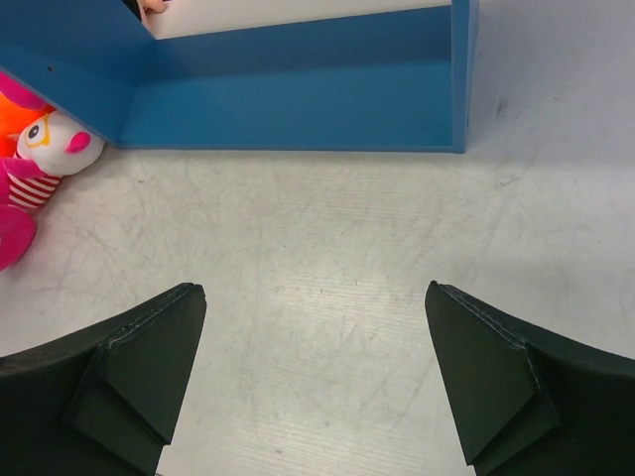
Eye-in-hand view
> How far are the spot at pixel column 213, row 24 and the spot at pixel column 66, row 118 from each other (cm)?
I'd say 26.2 cm.
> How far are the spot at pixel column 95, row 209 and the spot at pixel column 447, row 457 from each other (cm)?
I'd say 55.4 cm.
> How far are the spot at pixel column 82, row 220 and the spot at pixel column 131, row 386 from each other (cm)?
I'd say 57.6 cm.
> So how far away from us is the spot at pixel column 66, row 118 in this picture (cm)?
Depth: 53.8 cm.
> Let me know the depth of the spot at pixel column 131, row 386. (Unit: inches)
I'd say 3.7 in.
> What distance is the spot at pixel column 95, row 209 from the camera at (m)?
I'd estimate 0.576 m.
